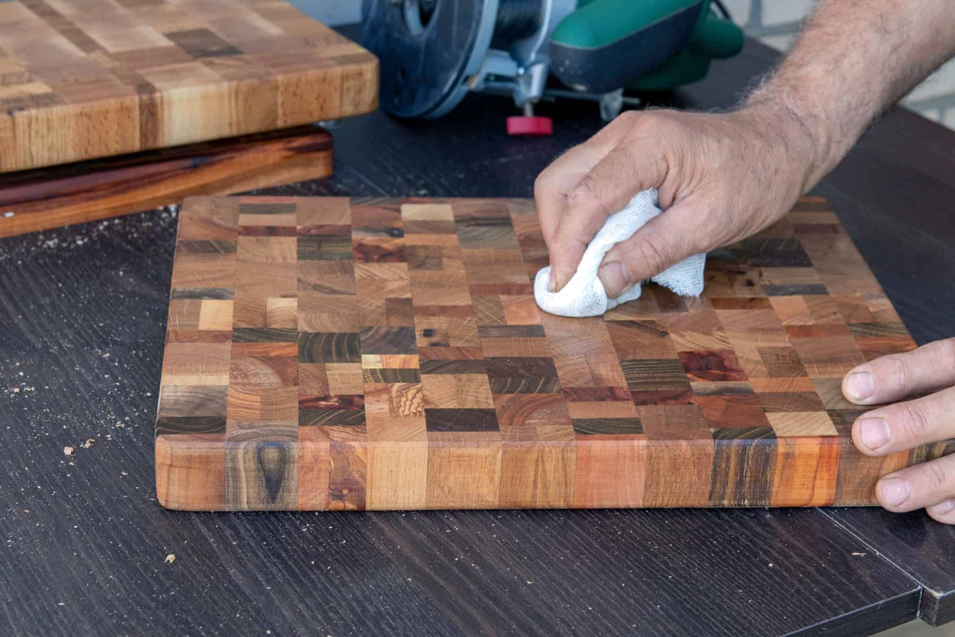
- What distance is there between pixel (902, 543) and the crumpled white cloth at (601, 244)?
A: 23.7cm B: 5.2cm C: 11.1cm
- A
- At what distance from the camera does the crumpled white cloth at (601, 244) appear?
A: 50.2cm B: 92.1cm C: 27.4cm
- B
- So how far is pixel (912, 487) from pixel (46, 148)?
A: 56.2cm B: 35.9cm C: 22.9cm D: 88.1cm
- A
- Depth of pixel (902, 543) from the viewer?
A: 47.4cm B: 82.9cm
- B
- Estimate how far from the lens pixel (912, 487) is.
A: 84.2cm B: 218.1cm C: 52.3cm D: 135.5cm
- A
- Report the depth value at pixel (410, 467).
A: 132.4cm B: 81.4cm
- B
